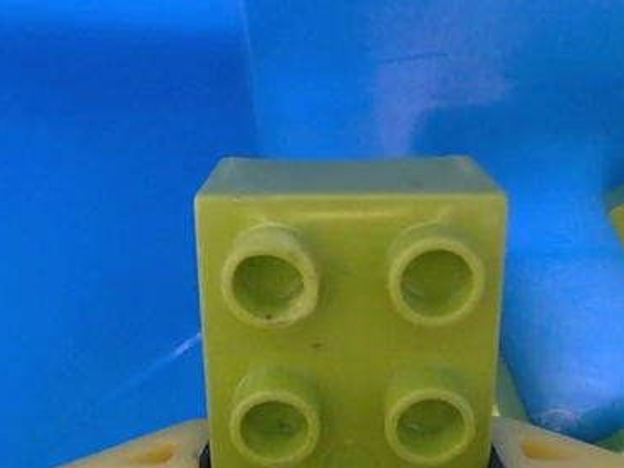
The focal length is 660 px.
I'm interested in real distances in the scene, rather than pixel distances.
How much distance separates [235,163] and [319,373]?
2.8cm

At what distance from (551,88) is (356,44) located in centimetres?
3.9

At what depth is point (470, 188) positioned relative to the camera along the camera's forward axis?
0.071 metres

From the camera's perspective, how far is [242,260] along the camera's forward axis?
0.070 metres

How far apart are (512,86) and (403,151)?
0.025 m

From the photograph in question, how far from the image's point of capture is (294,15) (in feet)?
0.443

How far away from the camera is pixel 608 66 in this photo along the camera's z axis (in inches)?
4.65

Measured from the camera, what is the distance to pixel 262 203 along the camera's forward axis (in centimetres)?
6.9

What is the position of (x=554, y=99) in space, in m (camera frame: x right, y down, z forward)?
(0.046, -0.026, 0.123)

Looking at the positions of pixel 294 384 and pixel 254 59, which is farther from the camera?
pixel 254 59

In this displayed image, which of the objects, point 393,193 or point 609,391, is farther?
point 609,391

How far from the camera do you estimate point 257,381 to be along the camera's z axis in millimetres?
73

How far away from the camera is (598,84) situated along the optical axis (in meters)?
0.120

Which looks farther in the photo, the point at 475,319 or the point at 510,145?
the point at 510,145

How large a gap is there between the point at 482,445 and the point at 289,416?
0.022m

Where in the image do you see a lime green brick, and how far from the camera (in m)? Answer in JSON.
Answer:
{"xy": [353, 353], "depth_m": 0.073}

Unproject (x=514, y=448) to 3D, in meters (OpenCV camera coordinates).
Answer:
(0.024, 0.025, 0.078)

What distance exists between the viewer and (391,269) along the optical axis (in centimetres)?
6.8
